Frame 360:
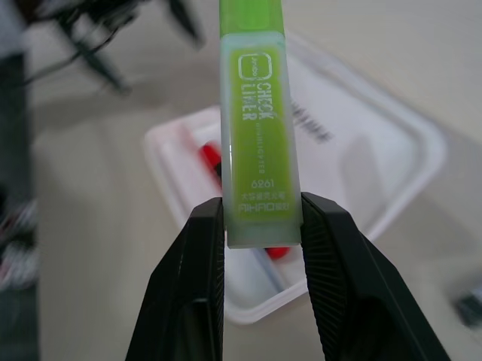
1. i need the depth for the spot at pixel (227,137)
I'd say 3.7 in.
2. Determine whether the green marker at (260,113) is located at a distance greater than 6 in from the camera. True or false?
false
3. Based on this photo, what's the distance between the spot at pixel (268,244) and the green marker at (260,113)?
Just about 1.6 in.
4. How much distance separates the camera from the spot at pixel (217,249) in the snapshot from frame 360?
The spot at pixel (217,249) in the snapshot from frame 360 sits about 2.7 in away.
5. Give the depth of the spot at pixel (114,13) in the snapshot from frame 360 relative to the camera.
Maybe 9.9 in.
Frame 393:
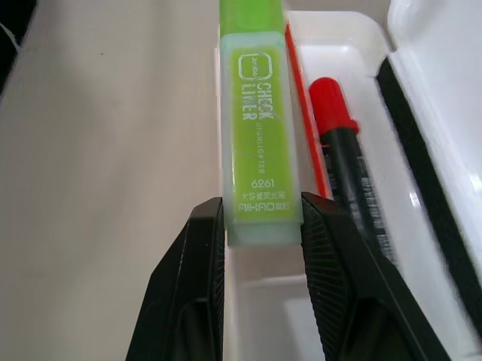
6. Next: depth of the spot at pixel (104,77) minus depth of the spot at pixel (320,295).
Something like 3.2 in.
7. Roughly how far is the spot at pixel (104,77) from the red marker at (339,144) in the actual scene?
4.9 in or so.
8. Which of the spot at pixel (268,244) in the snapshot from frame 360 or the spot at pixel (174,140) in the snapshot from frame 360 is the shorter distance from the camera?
Going with the spot at pixel (268,244) in the snapshot from frame 360.
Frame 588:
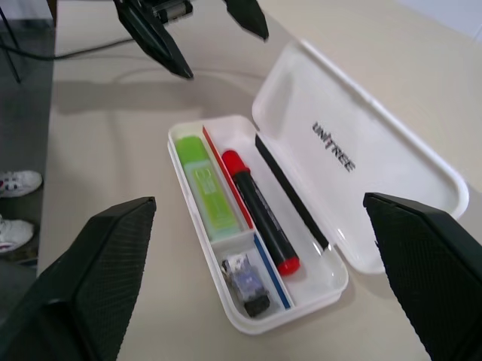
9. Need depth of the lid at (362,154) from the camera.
Roughly 8.4 in from the viewpoint.
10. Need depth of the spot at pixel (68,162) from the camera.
Maybe 10.7 in.
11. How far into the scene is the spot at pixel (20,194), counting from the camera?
40.0 in or so.
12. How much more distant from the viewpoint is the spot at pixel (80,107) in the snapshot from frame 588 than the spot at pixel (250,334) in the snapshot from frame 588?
That's about 5.1 in.
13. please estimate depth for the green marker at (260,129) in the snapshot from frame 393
The green marker at (260,129) in the snapshot from frame 393 sits about 3.7 in away.
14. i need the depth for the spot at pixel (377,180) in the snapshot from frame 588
7.9 in, roughly.
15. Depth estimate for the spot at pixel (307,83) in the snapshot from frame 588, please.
Roughly 10.5 in from the viewpoint.
